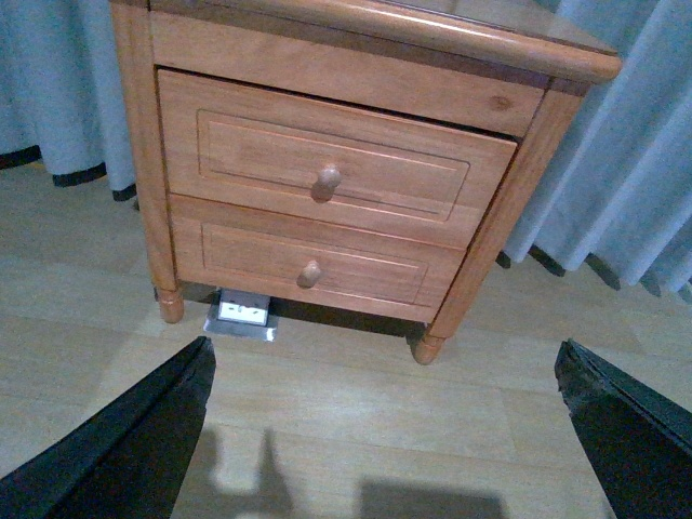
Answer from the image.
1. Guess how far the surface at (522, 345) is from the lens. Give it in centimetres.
78.3 cm, roughly.
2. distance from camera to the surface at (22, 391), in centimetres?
56.9 cm from the camera.
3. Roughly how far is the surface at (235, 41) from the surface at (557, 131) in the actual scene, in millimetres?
They're about 316 mm apart.
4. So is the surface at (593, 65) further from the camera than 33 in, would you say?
nope
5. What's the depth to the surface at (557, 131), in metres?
That's 0.416 m.
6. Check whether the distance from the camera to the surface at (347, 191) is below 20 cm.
nope
